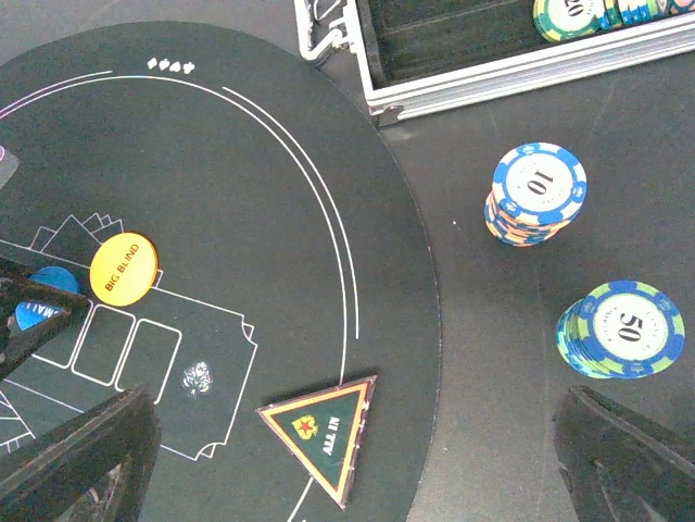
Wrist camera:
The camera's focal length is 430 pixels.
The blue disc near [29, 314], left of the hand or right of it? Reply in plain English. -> Compared with the jaws, the blue disc near [29, 314] is off to the left.
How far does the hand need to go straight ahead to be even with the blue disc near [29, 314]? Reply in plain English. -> Counting only the direction the gripper points, the blue disc near [29, 314] is ahead of the jaw tips by 14.7 cm.
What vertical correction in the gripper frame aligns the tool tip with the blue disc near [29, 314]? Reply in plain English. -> In the gripper's frame, the vertical correction needed to align with the blue disc near [29, 314] is 7.2 cm down.
